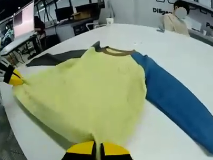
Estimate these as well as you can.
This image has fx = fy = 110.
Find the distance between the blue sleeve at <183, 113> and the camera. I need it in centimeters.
19.2 centimeters
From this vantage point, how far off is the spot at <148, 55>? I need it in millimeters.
426 millimeters
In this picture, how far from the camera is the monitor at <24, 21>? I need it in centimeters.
55.5 centimeters
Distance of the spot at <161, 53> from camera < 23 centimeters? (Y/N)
N
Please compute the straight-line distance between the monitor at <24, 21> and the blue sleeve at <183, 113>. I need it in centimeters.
96.6 centimeters
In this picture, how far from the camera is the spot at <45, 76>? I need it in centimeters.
33.3 centimeters
